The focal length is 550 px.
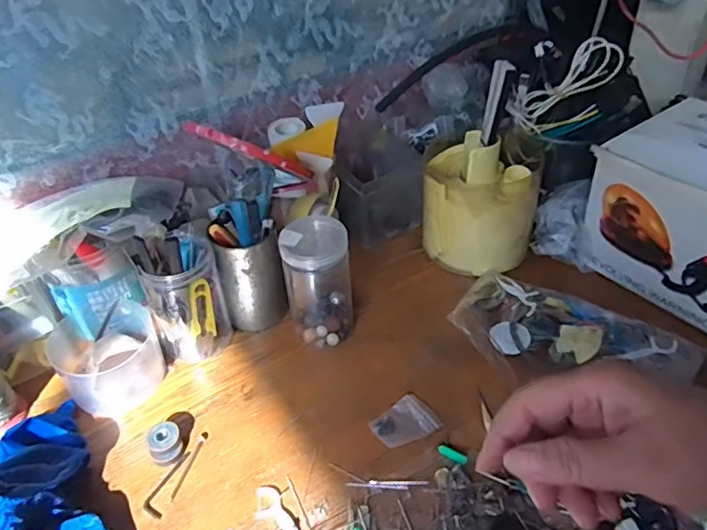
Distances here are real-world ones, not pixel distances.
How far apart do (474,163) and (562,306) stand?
0.573ft

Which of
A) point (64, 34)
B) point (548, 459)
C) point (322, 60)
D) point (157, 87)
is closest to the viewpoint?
point (548, 459)

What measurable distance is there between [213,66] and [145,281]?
25.9 cm

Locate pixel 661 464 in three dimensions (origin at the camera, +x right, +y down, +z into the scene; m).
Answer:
(0.124, 0.081, 0.232)

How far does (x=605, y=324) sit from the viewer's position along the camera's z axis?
0.539 m

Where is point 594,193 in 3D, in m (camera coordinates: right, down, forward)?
(0.246, -0.073, 0.582)

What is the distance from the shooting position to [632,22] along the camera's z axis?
2.204ft

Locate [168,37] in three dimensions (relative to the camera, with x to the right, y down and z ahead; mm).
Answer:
(-191, -235, 551)

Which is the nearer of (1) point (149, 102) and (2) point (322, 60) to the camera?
(1) point (149, 102)

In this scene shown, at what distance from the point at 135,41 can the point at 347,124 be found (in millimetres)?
292

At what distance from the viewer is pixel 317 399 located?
50.6 cm

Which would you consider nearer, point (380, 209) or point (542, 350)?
point (542, 350)

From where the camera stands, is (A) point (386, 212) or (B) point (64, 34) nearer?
(B) point (64, 34)

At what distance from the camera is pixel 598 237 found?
0.600 meters

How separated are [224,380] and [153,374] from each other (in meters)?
0.069

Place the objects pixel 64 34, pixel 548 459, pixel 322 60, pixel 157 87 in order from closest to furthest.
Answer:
1. pixel 548 459
2. pixel 64 34
3. pixel 157 87
4. pixel 322 60

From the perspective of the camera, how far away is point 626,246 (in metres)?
0.572

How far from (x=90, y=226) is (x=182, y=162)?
184mm

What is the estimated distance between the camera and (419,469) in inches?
17.84

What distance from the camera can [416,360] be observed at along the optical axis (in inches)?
21.30

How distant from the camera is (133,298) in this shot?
0.543 metres

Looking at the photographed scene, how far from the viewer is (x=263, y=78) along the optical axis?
2.061 feet

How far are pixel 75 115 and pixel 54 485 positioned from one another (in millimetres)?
349
